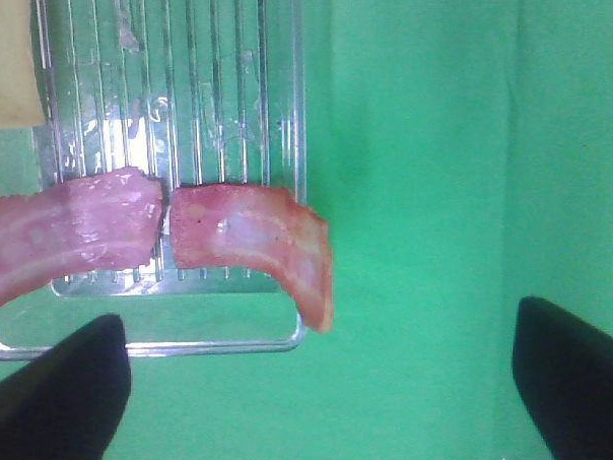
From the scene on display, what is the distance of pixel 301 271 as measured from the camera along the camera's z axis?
7.82 inches

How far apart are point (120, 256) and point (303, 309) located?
0.10 m

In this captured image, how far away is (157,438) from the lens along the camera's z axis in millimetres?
286

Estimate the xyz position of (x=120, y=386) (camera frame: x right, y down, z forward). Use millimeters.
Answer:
(-42, 35, 117)

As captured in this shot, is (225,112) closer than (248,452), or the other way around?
(225,112)

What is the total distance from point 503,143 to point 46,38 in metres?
0.23

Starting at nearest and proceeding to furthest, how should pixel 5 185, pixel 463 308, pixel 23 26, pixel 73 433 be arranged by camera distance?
pixel 73 433 → pixel 23 26 → pixel 5 185 → pixel 463 308

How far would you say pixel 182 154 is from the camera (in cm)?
24.8

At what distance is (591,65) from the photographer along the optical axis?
0.824 feet

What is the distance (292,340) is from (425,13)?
166 mm

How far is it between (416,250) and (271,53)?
0.12 meters

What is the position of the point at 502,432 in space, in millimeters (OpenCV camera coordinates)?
(112, 115, 296)

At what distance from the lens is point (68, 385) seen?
0.313ft

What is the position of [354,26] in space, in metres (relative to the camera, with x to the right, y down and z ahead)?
(0.023, -0.098, 0.241)

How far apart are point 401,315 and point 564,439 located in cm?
17.4

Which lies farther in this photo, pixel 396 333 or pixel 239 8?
pixel 396 333

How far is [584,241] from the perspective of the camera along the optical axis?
0.891 ft

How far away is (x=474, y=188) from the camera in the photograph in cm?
26.2

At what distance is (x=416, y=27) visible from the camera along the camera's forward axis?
0.24 meters

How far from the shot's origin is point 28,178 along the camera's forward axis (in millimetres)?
246

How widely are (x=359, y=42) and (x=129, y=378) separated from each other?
0.19 meters

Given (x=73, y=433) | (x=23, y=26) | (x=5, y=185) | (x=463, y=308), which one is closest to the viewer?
(x=73, y=433)
